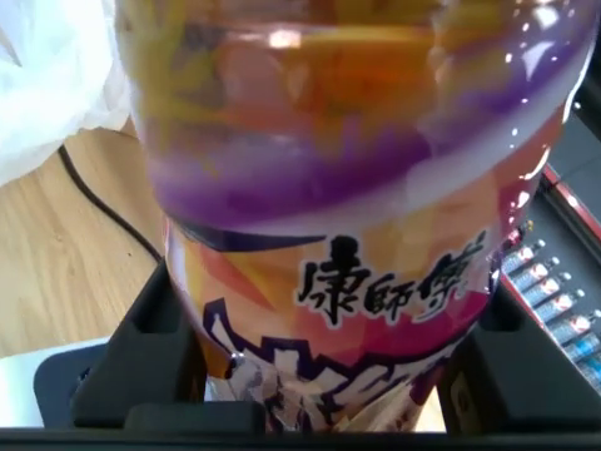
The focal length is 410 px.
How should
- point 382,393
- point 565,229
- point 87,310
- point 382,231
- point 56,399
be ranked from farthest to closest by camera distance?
point 565,229
point 87,310
point 56,399
point 382,393
point 382,231

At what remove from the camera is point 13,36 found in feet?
0.872

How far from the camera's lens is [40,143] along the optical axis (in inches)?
6.65

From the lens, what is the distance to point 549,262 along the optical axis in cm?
160.7

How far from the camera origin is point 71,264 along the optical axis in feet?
0.738

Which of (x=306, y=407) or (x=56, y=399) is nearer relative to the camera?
(x=306, y=407)

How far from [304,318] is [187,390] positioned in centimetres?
2.7

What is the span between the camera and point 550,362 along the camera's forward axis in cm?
7.6

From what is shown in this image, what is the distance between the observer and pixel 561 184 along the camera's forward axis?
1619 mm

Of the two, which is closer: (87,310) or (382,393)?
(382,393)

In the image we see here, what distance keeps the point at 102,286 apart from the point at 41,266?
37 mm

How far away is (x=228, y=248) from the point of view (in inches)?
2.48

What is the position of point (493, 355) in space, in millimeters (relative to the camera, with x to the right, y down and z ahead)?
(36, 24, 76)

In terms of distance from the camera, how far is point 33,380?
0.111 metres

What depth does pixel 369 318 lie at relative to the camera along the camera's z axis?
67 millimetres

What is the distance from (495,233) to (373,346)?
0.027m

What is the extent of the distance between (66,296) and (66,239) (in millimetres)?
41

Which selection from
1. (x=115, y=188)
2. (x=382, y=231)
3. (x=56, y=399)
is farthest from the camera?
(x=115, y=188)

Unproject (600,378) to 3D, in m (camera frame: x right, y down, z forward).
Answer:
(1.071, 0.549, 1.491)

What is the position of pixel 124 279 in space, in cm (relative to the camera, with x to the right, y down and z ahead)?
(-11.1, 3.5, 25.3)

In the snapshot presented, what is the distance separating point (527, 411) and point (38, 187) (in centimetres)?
27.3

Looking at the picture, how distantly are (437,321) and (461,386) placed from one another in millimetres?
21

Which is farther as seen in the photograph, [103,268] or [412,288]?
[103,268]
